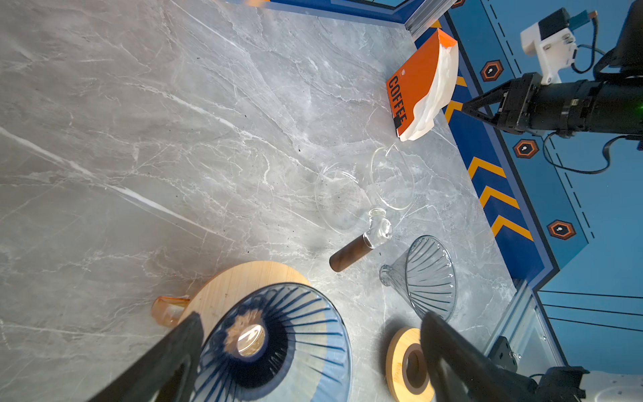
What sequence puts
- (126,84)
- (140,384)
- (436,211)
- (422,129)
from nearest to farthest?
1. (140,384)
2. (126,84)
3. (422,129)
4. (436,211)

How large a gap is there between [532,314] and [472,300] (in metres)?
0.275

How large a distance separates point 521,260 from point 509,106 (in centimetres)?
49.8

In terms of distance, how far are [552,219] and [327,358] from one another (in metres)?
0.687

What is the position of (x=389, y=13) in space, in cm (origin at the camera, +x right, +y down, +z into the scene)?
(19.7, -44.2, 58.2)

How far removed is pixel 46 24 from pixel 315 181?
335 millimetres

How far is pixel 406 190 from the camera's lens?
45.4cm

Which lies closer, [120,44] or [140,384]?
[140,384]

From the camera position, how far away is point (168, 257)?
237 millimetres

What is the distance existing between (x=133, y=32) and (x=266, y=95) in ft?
0.546

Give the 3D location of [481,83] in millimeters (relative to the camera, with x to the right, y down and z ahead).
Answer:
(435, -271, 580)

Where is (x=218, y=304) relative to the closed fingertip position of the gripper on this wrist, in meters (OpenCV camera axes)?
(-0.067, 0.021, 0.067)

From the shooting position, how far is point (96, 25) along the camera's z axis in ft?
0.829

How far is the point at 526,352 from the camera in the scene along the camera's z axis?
21.09 inches

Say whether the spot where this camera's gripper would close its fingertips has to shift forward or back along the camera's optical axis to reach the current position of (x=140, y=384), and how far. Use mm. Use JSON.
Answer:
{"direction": "back", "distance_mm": 34}

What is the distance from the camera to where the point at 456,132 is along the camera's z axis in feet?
2.149

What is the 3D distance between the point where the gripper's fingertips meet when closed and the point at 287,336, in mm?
100

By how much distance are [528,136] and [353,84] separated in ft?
1.469

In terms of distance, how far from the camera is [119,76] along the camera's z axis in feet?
0.828

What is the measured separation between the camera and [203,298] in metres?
0.158

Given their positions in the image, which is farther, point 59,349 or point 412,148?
point 412,148

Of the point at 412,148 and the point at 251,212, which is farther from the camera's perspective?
the point at 412,148

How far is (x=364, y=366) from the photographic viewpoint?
0.321 metres

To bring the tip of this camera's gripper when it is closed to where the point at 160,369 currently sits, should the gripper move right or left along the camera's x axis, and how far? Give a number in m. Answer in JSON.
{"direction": "left", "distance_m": 0.044}

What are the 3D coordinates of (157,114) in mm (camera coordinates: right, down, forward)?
(-181, -90, 263)

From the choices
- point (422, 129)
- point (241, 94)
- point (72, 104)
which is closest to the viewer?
point (72, 104)

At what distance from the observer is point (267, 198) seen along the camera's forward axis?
1.002 ft
